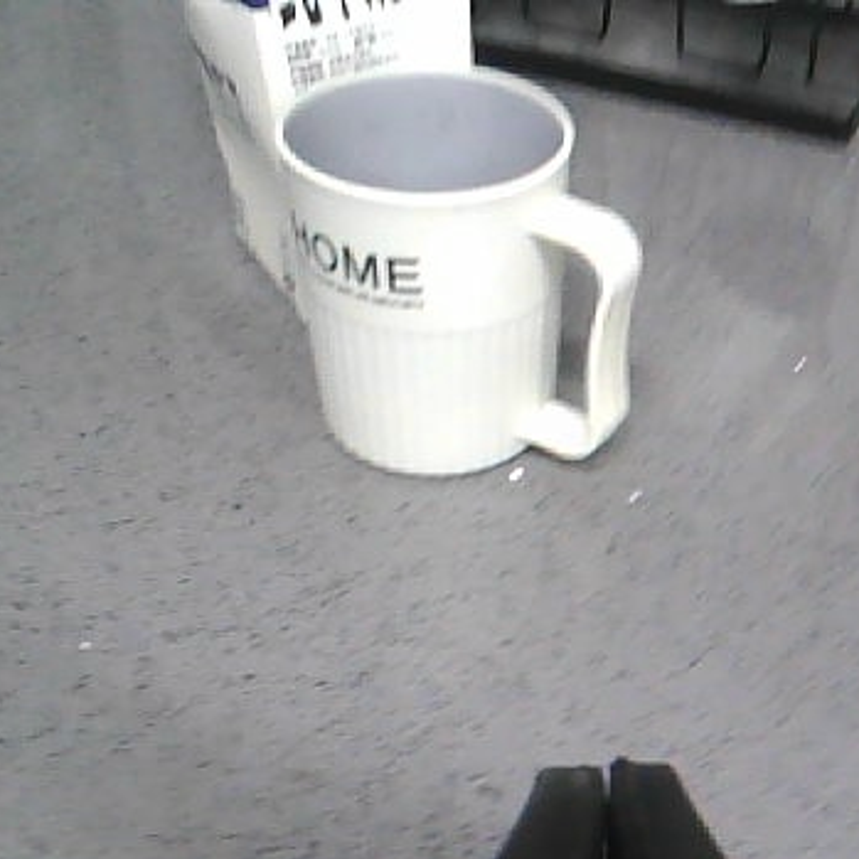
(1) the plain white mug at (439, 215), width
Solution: The breadth of the plain white mug at (439, 215) is about 3.9 in.
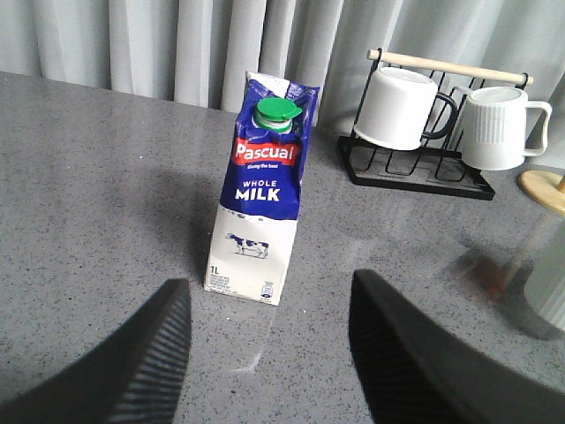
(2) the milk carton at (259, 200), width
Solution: The breadth of the milk carton at (259, 200) is about 2.5 in.
